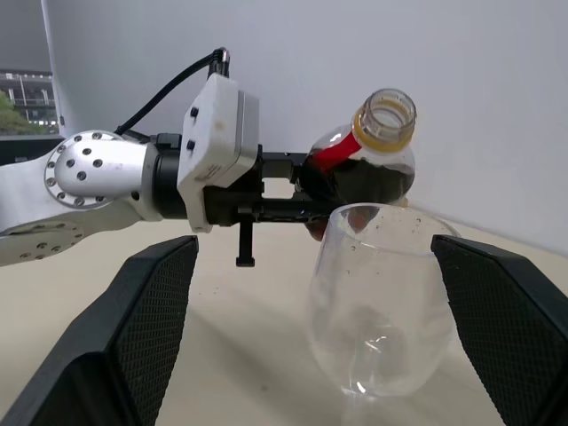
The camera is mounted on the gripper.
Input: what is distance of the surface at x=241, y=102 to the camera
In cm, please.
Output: I'd estimate 16.8 centimetres.
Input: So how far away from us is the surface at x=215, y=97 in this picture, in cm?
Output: The surface at x=215, y=97 sits about 16.1 centimetres away.
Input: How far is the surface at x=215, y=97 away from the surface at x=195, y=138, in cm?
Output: The distance is about 2.2 centimetres.
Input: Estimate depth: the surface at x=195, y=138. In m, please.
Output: Approximately 0.169 metres.
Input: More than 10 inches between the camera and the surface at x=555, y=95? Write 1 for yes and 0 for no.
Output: 1
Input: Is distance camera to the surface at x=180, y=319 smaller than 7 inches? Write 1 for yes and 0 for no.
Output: 1
